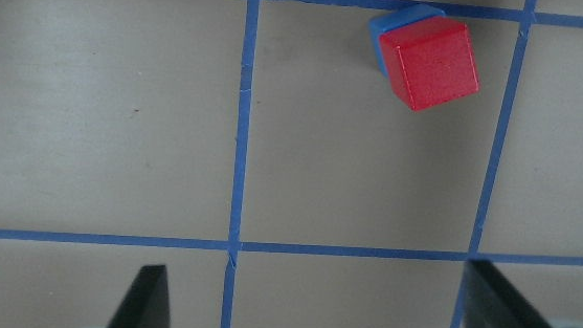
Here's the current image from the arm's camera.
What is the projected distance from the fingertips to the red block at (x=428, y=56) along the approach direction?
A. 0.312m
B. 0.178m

B.

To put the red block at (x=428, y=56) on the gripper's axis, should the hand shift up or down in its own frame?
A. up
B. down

A.

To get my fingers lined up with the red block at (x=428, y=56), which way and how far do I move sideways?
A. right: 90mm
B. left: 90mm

A.

